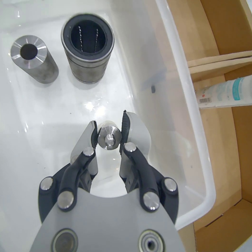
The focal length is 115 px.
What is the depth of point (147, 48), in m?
0.13
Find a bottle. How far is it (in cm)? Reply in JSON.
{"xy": [227, 91], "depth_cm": 15.2}
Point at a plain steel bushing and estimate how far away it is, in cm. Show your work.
Position in the image: (34, 62)
Edge pixels: (25, 72), (46, 46)
Size in pixels = √((46 - 25)² + (72 - 46)²) = 33 px
Actual size ≈ 3.6 cm
Depth = focal length · actual size / size in pixels = 115 · 3.6 / 33 = 12.5 cm
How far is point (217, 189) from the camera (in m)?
0.23
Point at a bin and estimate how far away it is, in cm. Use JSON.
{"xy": [194, 133], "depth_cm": 10.1}
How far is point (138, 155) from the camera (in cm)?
8.3
